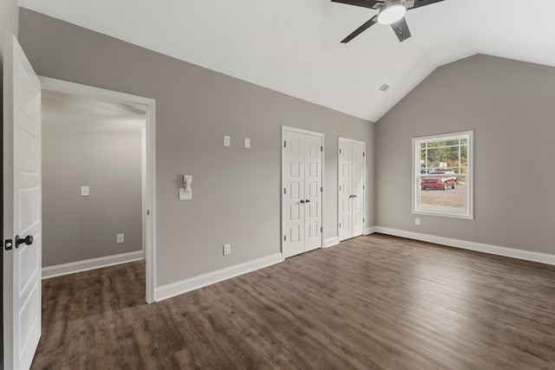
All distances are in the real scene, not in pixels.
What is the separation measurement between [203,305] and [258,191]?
1645 millimetres

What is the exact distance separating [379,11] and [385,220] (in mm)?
4538

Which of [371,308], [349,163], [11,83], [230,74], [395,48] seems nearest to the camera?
[11,83]

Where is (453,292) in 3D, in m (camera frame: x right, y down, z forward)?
(2.04, 1.24, 2.72)

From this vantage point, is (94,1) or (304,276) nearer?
(94,1)

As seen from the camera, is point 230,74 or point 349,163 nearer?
point 230,74

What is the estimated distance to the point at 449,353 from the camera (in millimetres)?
1763

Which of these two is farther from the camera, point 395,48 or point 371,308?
point 395,48

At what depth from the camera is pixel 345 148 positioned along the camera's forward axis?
503 centimetres

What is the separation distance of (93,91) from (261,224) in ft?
8.22

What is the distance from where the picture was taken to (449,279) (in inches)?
121

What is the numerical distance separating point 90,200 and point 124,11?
2.66 metres

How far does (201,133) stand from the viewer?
2.92 m

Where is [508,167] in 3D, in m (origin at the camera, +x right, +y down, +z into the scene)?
(3.93, -0.30, 4.00)

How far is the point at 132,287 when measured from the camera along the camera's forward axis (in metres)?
2.90

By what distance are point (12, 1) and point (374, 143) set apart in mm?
5951

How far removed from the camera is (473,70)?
14.1 feet

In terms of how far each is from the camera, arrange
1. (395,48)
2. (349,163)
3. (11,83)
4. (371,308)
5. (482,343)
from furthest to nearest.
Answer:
1. (349,163)
2. (395,48)
3. (371,308)
4. (482,343)
5. (11,83)

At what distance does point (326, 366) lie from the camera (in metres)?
1.65

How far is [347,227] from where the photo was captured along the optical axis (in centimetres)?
511

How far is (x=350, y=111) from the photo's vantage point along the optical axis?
5.01 metres

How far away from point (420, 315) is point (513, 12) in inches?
139

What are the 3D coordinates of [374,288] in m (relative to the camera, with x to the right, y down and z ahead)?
(1.16, 1.25, 2.82)
